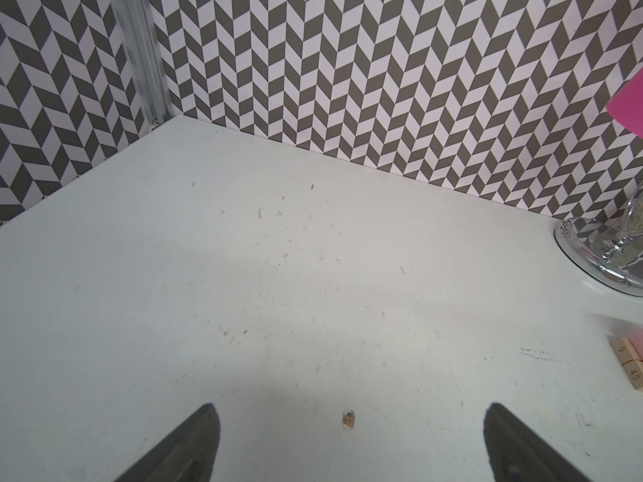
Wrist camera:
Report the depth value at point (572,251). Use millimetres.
380 mm

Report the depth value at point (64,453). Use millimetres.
161 mm

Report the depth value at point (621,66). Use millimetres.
357 mm

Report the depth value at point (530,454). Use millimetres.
60 mm

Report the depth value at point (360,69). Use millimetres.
419 mm

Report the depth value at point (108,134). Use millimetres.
448 mm

